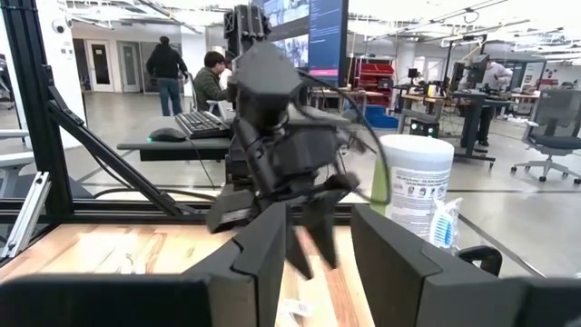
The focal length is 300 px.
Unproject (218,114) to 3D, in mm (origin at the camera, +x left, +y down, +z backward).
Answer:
(305, -203, -1232)

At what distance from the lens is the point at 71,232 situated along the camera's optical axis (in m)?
0.536

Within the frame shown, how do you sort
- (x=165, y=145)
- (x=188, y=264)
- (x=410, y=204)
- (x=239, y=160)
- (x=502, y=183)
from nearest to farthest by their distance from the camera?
(x=410, y=204)
(x=188, y=264)
(x=239, y=160)
(x=165, y=145)
(x=502, y=183)

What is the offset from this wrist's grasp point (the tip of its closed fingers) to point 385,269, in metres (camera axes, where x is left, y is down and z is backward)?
(-0.013, 0.008, 0.036)

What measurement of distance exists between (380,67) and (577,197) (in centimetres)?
339.6

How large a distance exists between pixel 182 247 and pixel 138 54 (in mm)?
5394

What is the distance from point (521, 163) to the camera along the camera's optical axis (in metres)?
3.790

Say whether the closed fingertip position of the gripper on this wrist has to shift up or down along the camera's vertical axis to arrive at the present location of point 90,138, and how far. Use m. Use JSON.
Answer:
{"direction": "up", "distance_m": 0.063}

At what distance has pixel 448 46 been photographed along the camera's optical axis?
5043mm

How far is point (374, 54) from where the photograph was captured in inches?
206.72

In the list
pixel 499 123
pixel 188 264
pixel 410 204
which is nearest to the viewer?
pixel 410 204

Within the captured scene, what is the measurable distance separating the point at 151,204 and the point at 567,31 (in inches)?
259.96

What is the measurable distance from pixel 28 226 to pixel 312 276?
50.6 cm

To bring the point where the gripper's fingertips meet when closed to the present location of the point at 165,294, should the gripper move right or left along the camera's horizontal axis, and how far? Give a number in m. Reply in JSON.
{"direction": "left", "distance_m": 0.025}

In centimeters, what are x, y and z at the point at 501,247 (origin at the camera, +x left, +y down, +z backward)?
(-151.8, 60.7, -209.5)

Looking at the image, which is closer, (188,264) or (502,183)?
(188,264)

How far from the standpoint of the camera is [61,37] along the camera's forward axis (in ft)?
10.635

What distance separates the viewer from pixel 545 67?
15.889ft

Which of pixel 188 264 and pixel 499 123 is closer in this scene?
pixel 188 264

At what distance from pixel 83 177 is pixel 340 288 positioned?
319.3 centimetres

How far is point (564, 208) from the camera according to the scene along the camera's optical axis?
2.761 m

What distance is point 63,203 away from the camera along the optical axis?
0.556 m

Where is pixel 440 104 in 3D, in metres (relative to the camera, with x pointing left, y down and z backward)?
(-2.288, -0.891, -4.462)

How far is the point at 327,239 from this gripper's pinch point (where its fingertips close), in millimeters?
219

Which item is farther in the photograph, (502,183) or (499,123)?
(499,123)

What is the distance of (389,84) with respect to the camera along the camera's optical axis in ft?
17.628

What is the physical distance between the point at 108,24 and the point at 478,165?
19.639 feet
